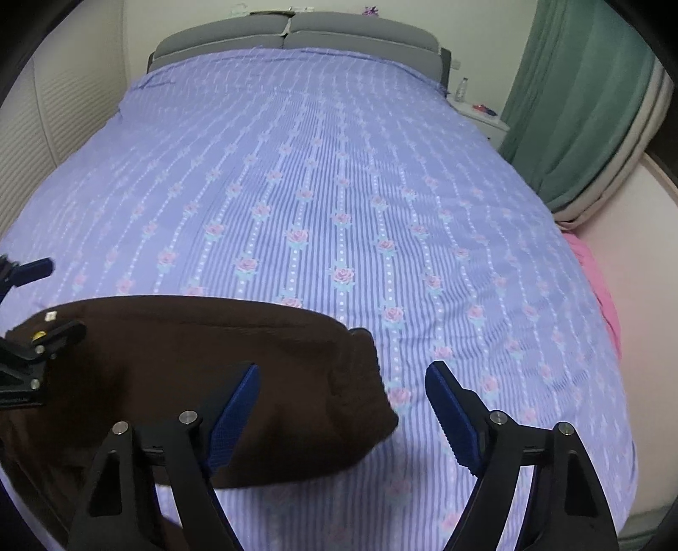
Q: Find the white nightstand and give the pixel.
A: [492, 132]
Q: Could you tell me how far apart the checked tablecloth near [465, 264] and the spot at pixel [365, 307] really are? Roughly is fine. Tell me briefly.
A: I can't answer that: there isn't a checked tablecloth in the photo.
